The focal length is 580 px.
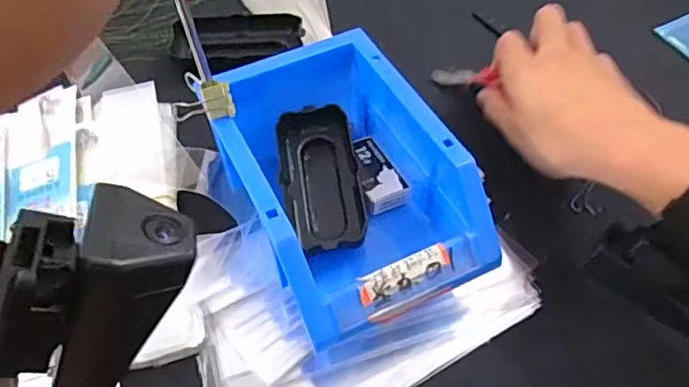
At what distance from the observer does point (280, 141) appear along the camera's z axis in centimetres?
41.6

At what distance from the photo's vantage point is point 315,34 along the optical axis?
52.4cm

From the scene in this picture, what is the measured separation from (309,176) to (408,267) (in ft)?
0.393

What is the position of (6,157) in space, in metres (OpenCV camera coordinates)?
(-0.248, -0.026, 0.426)

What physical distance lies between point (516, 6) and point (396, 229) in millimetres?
288

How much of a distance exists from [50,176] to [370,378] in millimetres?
260

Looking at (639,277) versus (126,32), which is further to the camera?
(126,32)

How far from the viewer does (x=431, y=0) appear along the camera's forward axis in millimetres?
578

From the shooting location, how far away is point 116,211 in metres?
0.158

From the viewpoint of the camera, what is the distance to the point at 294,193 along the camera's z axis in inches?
15.96

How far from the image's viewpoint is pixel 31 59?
0.310 ft

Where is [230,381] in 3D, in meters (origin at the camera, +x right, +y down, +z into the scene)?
(-0.068, 0.113, 0.348)

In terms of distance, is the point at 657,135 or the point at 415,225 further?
the point at 415,225

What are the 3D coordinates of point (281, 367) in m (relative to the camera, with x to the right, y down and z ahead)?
(-0.038, 0.105, 0.353)

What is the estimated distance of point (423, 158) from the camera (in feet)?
1.213

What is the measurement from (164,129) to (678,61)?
0.454m

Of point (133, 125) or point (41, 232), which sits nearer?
point (41, 232)

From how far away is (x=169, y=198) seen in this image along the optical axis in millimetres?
412

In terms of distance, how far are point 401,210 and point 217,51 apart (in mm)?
223

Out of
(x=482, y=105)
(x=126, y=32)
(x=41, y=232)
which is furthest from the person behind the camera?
(x=126, y=32)

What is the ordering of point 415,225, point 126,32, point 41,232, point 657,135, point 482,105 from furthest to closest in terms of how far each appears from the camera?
point 126,32, point 482,105, point 415,225, point 657,135, point 41,232

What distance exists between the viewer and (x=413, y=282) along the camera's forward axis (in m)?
0.334

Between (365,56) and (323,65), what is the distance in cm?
3.3
